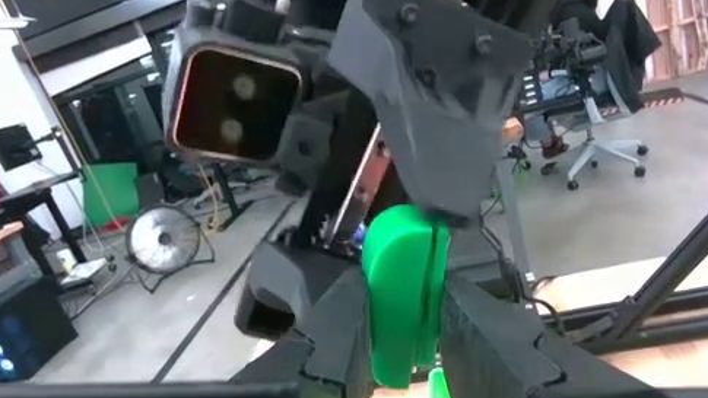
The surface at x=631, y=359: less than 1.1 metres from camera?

yes

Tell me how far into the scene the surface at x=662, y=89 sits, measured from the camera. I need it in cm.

444 centimetres

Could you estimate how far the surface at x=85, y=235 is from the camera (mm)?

4565 millimetres

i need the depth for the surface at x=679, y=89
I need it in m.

4.27 metres

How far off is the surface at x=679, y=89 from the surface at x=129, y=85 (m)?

5.40 metres

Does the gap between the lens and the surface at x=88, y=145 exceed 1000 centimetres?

no

